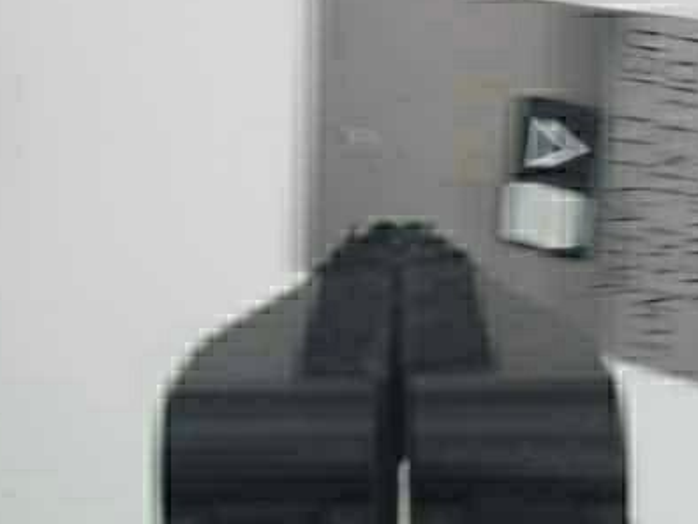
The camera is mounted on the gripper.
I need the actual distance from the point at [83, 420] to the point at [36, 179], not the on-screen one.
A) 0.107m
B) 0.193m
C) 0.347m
A)
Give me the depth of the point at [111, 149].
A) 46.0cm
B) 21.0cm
A)
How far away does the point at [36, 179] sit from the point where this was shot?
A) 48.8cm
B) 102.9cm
A)
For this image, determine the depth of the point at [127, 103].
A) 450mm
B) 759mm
A)
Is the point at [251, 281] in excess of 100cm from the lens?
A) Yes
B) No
B)
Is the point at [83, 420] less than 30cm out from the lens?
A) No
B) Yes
A)
